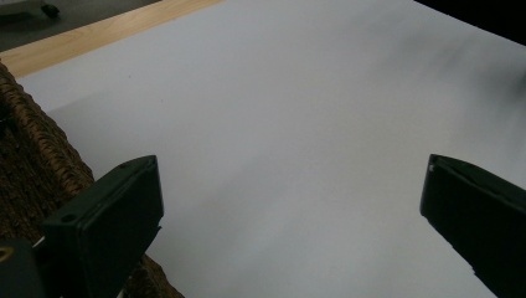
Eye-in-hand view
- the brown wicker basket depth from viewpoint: 0.225 m
